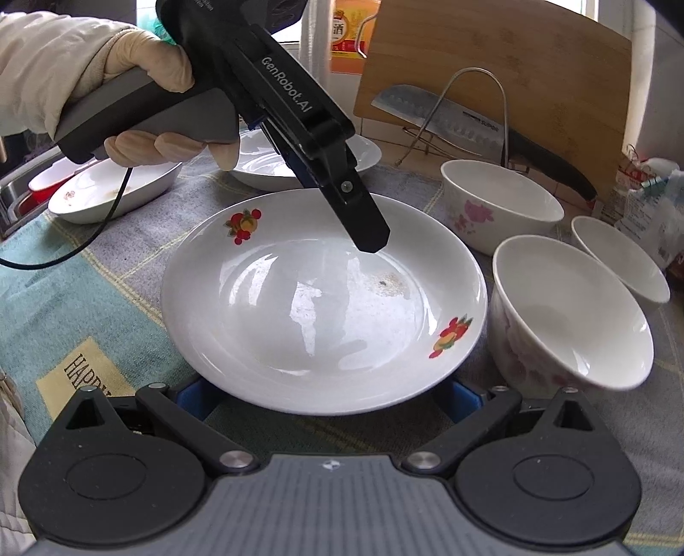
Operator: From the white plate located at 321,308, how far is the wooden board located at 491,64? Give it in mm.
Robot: Looks like 363 mm.
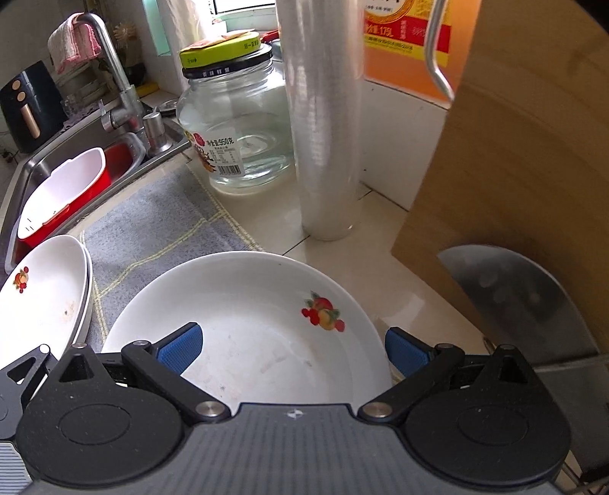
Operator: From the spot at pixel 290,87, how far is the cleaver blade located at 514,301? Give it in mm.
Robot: Looks like 162 mm.
